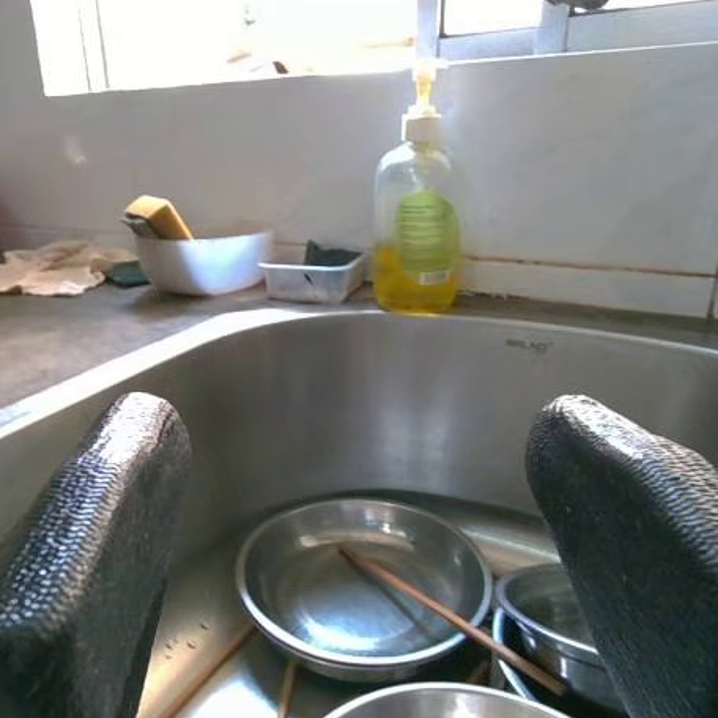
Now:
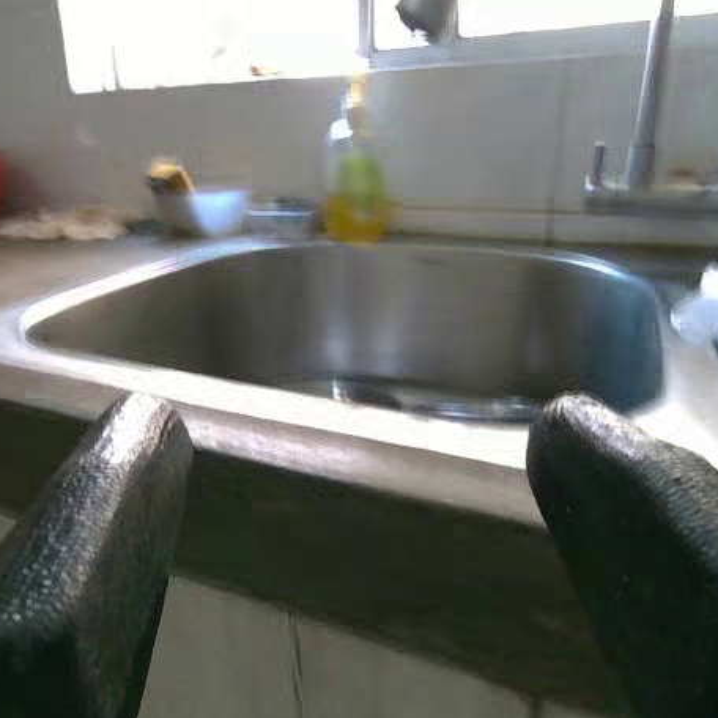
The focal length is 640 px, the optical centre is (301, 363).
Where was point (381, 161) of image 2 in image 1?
[457, 196]
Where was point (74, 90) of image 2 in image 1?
[51, 91]
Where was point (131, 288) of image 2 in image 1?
[65, 411]
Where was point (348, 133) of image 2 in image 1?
[408, 155]
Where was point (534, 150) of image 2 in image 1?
[698, 183]
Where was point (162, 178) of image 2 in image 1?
[144, 217]
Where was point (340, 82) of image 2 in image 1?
[402, 80]
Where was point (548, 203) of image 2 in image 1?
[715, 263]
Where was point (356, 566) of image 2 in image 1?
out of view
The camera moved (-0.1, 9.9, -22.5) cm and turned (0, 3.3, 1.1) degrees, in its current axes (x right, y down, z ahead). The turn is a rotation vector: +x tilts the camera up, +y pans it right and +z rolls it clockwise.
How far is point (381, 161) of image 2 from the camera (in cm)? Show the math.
In image 1: (457, 196)
Lens distortion: small
With the camera's turn undone = (457, 196) rotated by (0, -3.3, -1.1) degrees = (415, 195)
Shift in x = 415 - 381 = 34 px
Pixels from centre = 415 - 301 = 114 px
Depth = (focal length * move right - pixels from centre * move ahead) / shift = (640 * (-0.1) - 114 * (-22.5)) / 34 = (-64 - (-2565)) / 34 = 2501 / 34 = 73.6 cm
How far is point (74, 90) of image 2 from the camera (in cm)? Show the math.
In image 1: (51, 91)
Lens distortion: small
With the camera's turn undone = (51, 91) rotated by (0, -3.3, -1.1) degrees = (2, 90)
Shift in x = 2 - 74 = -72 px
Pixels from centre = 2 - 301 = -299 px
Depth = (focal length * move right - pixels from centre * move ahead) / shift = (640 * (-0.1) - (-299) * (-22.5)) / (-72) = (-64 - 6727.5) / (-72) = -6791.5 / (-72) = 94.3 cm
